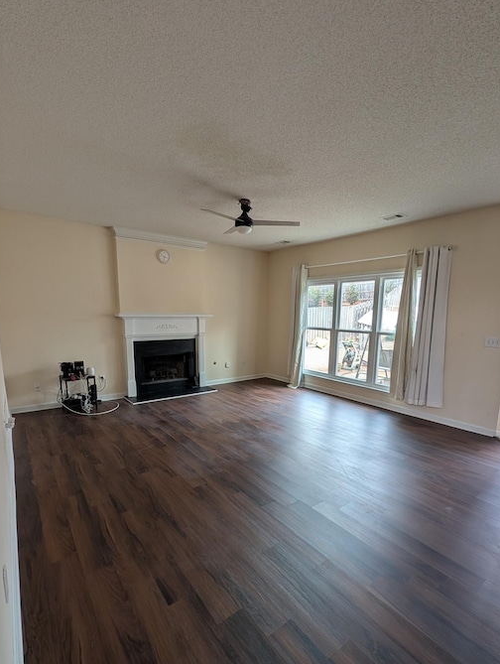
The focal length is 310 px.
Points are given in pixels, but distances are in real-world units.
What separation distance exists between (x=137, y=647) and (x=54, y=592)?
0.59m

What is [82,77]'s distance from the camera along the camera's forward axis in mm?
1889

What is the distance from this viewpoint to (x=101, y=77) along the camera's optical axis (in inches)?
74.2

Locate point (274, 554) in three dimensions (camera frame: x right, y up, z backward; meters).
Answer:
(0.15, -1.35, -1.75)

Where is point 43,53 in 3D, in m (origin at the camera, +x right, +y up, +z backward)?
(-1.02, 1.35, -1.73)

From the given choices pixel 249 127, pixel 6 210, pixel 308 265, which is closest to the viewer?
pixel 249 127

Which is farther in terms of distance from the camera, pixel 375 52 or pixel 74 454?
pixel 74 454

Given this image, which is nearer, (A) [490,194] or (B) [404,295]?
(A) [490,194]

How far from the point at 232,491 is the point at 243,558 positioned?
0.69 m

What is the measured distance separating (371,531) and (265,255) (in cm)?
563

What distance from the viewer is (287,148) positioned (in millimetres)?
2543

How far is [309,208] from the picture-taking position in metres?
3.94

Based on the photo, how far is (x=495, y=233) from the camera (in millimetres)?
3667

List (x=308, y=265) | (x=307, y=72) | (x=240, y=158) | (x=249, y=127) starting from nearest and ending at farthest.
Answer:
(x=307, y=72), (x=249, y=127), (x=240, y=158), (x=308, y=265)

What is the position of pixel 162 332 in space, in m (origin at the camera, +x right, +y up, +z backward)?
(-1.50, -0.05, -5.44)

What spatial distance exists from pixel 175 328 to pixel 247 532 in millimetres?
4084

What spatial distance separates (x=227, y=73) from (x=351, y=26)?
64cm

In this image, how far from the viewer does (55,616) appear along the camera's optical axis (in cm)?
137

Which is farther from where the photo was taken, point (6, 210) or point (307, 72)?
point (6, 210)

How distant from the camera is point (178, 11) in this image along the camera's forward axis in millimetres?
1497

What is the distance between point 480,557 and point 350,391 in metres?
3.56

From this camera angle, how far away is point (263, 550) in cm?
179

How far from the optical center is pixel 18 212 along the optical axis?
4.31 metres
